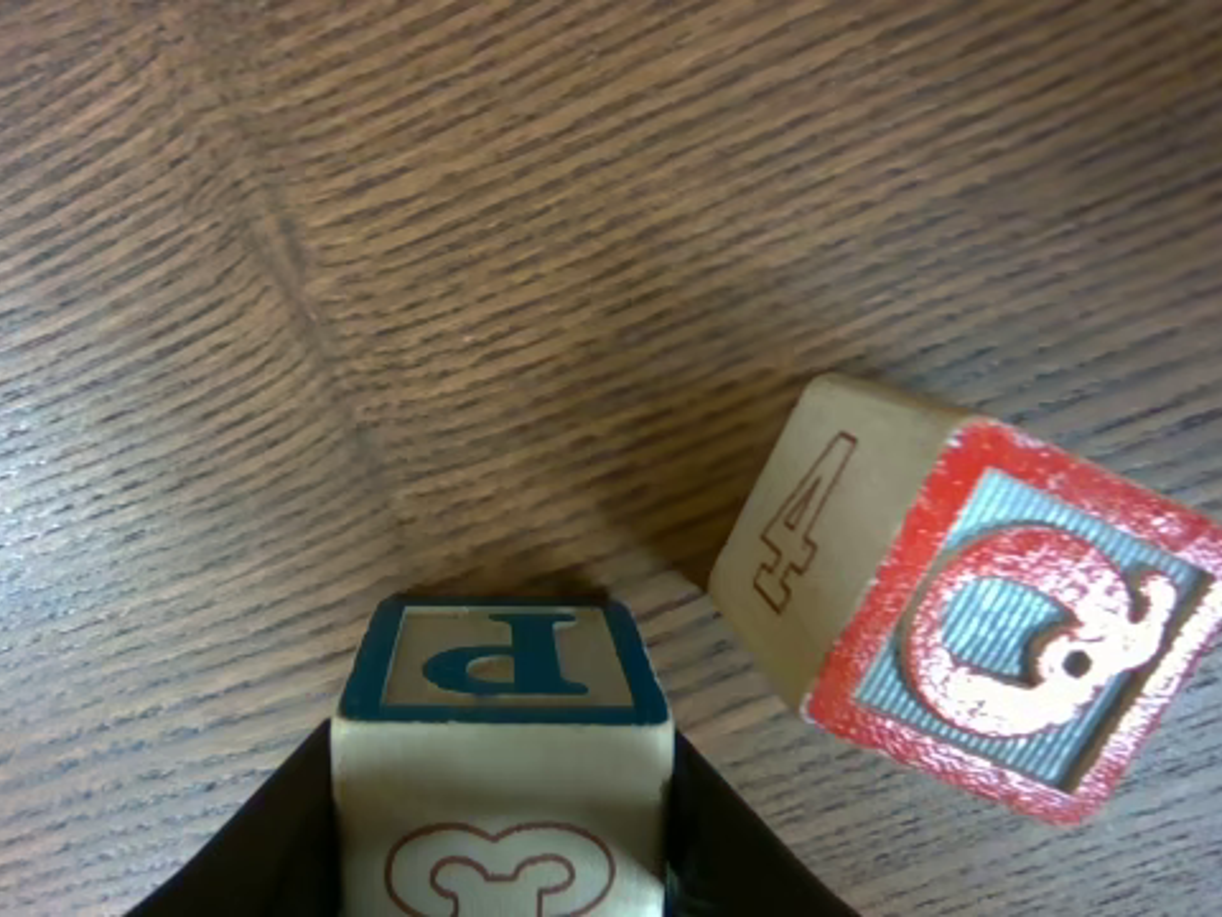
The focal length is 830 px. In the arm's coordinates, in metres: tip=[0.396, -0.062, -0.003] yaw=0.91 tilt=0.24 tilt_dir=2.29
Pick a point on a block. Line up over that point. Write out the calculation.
Block: pixel (976, 597)
Spot straight below the gripper: (499, 760)
Gap right in the image ~ 0.039 m
Gap up in the image ~ 0.028 m
Image right, in the arm's axes = (cos(yaw), sin(yaw)) = (cos(0.91), sin(0.91)) = (0.614, 0.790)
Image up, in the arm's axes = (-sin(yaw), cos(yaw)) = (-0.790, 0.614)
Move = gap right * image right + gap up * image up = 0.039 * (0.614, 0.790) + 0.028 * (-0.790, 0.614) = (0.002, 0.048) m
New position = tip + move = (0.396, -0.062) + (0.002, 0.048) = (0.398, -0.014) m
Length of the move = sqrt(0.002**2 + 0.048**2) = 0.048 m
Lined up before moving (within 0.02 m)? 0.048 >= 0.02, so no
